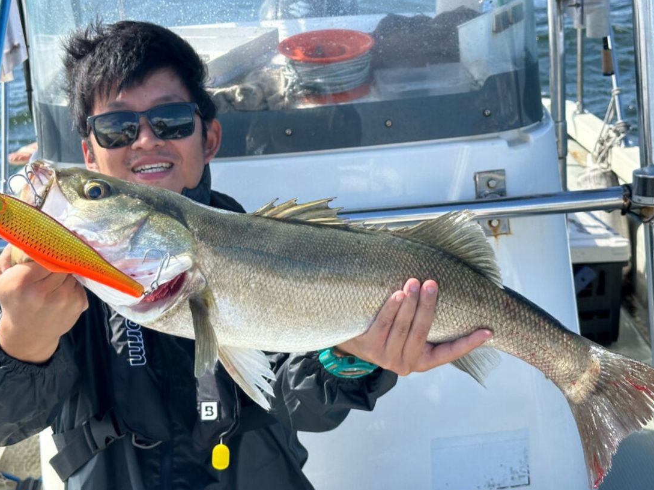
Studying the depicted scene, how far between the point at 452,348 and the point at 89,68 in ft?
4.21

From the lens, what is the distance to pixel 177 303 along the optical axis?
1.72m

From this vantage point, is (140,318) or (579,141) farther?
(579,141)

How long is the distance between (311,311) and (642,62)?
126 cm

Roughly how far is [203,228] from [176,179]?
0.45 metres

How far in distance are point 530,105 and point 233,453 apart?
1.57 meters

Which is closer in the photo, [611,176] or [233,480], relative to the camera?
[233,480]

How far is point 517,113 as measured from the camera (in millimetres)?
2796

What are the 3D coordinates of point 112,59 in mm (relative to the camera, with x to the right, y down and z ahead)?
(-597, -517, 2227)

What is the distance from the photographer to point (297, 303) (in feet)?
5.92

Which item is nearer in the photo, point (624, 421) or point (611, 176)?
point (624, 421)

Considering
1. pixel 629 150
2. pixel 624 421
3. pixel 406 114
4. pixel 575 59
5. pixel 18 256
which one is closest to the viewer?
pixel 18 256

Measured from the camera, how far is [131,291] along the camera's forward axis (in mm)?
1559

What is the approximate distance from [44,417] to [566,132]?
2.89 m

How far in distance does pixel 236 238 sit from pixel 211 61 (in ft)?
4.04

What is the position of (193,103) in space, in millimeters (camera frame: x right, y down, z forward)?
(-370, -391, 2209)

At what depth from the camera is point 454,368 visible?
2.82m

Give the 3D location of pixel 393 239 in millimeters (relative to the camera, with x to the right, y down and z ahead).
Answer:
(156, -14, 1885)

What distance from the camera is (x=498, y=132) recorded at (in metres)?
2.78

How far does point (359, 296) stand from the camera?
184 cm

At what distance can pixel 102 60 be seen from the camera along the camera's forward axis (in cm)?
225

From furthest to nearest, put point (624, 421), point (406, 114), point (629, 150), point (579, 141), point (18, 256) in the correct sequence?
point (579, 141)
point (629, 150)
point (406, 114)
point (624, 421)
point (18, 256)

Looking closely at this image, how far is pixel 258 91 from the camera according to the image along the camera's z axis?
9.17ft
